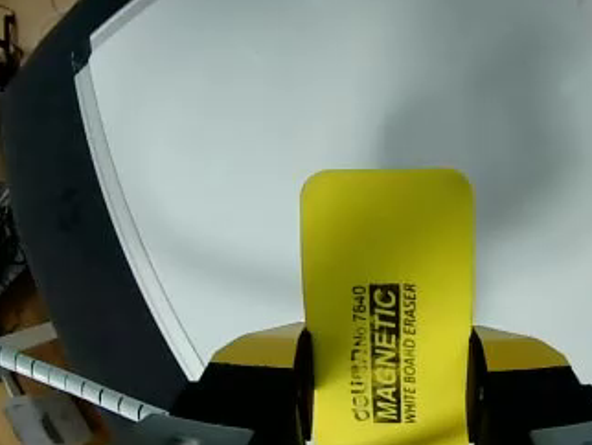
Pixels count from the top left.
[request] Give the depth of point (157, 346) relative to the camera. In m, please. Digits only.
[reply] 0.237
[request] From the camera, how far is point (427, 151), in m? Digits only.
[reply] 0.178
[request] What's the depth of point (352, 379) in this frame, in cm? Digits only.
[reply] 10.1
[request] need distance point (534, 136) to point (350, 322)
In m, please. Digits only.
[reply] 0.137
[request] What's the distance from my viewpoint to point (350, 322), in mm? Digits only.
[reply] 101
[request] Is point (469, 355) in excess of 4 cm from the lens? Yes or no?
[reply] Yes.
